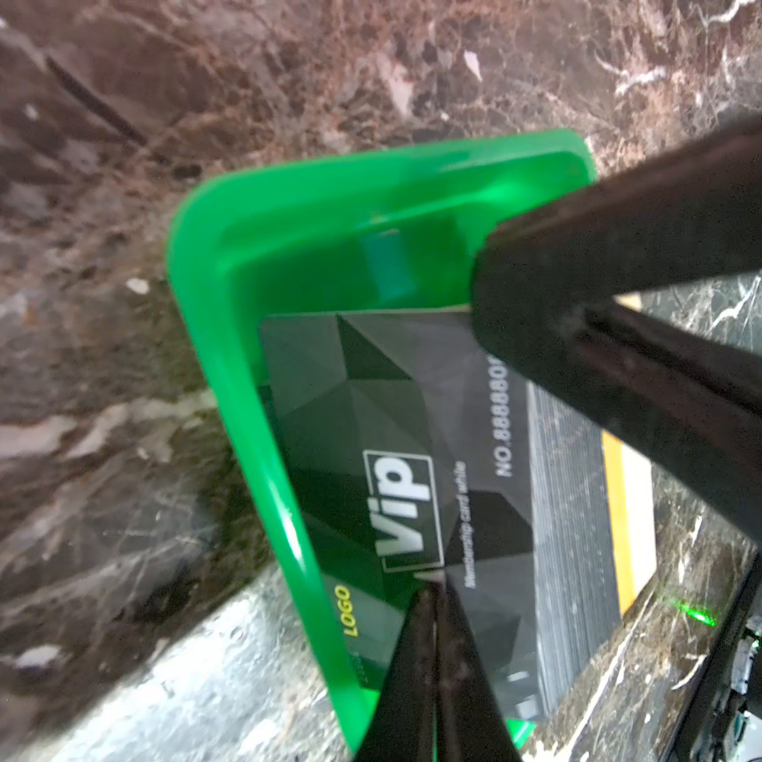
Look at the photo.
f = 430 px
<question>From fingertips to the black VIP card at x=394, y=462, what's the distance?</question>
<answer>36 millimetres</answer>
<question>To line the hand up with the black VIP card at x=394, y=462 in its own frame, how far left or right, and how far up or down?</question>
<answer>left by 6 millimetres / up by 35 millimetres</answer>
